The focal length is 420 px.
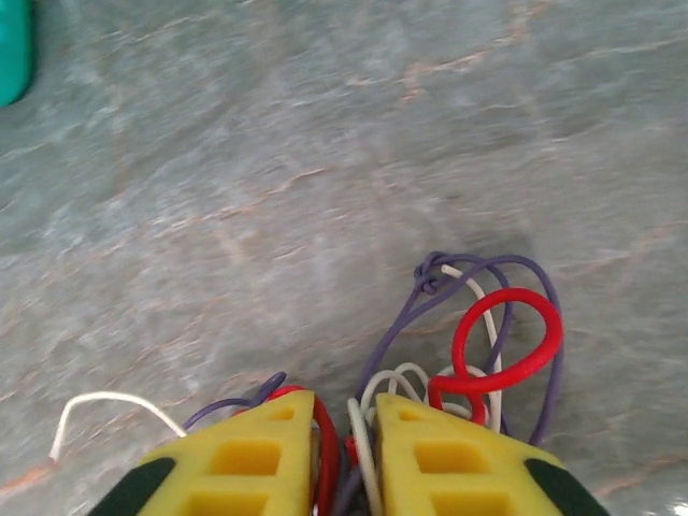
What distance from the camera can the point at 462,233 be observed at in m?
0.12

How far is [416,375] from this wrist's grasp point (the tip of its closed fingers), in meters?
0.03

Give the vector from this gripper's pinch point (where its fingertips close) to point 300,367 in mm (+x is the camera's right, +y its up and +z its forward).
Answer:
(-15, 1, 35)

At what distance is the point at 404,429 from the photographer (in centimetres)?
7.3

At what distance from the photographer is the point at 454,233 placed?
0.381 feet

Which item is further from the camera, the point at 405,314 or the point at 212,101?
the point at 212,101

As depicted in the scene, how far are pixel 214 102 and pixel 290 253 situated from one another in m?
0.06

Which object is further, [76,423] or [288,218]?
[76,423]

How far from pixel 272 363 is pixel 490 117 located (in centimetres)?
9.6

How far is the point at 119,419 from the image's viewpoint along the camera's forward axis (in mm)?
147

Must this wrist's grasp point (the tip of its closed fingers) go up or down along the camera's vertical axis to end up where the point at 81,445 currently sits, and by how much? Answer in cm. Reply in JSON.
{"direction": "down", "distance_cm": 3.5}

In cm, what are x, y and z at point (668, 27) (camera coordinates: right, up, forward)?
(7.9, 5.6, 10.3)

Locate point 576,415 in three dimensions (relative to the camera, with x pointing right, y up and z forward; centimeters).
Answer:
(5.8, -4.1, 10.6)

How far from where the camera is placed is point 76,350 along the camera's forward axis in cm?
15.4

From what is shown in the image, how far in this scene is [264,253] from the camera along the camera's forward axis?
133 millimetres

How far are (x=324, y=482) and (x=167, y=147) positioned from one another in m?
0.12

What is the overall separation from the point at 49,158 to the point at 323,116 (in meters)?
0.11

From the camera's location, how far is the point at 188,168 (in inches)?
5.60

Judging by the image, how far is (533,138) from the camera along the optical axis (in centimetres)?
11.1

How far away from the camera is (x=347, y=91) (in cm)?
12.7

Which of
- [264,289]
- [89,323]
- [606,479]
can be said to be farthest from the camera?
[89,323]

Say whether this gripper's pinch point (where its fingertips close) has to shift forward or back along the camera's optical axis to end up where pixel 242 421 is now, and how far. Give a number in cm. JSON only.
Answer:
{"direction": "back", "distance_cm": 1.7}

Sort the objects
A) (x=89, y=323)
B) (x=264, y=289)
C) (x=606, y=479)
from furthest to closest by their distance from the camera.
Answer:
1. (x=89, y=323)
2. (x=264, y=289)
3. (x=606, y=479)

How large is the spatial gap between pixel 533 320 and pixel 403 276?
0.119 feet

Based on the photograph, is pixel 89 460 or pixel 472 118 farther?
pixel 89 460

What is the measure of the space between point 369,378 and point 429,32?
0.10 meters

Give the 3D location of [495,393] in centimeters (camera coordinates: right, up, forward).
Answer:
(3.7, -3.6, 10.7)
